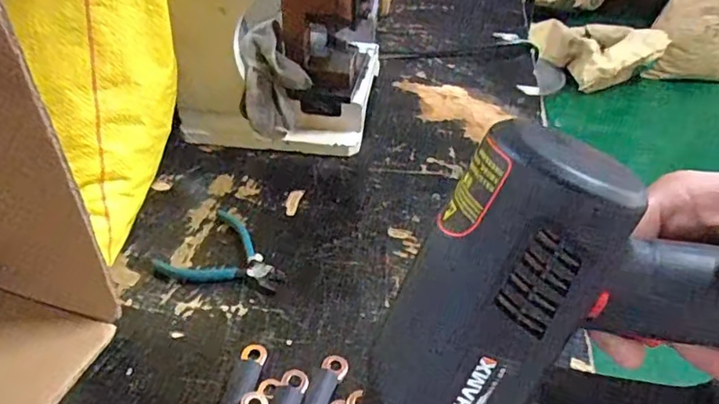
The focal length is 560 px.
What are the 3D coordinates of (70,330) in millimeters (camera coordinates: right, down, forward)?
(-228, 101, 441)

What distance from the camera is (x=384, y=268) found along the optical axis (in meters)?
0.512

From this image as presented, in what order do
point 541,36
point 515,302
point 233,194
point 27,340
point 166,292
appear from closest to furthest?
point 515,302, point 27,340, point 166,292, point 233,194, point 541,36

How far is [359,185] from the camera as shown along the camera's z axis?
61.0 cm

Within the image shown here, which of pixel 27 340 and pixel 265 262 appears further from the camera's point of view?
pixel 265 262

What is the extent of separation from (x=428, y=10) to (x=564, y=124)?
1.491m

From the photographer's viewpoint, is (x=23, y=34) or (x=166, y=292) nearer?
(x=23, y=34)

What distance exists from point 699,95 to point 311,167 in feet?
8.197

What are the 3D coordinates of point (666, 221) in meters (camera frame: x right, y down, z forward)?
(0.138, 0.009, 0.252)

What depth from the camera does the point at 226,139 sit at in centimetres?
66.5

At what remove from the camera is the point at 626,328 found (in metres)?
0.229

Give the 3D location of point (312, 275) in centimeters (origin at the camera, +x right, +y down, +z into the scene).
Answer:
(-4.2, 6.6, 50.5)

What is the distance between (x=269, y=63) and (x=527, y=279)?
487mm

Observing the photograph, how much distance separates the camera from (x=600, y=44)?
2.410 metres

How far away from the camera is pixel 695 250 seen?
0.226 meters

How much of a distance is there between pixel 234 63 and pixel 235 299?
288mm

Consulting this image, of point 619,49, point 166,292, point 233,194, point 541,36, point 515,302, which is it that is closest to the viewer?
point 515,302

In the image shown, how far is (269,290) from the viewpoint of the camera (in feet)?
1.600

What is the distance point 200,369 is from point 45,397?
0.349ft

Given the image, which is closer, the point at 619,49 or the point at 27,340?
the point at 27,340

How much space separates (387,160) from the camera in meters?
0.646

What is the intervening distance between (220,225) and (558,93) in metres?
2.131

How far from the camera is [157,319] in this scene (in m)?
0.468
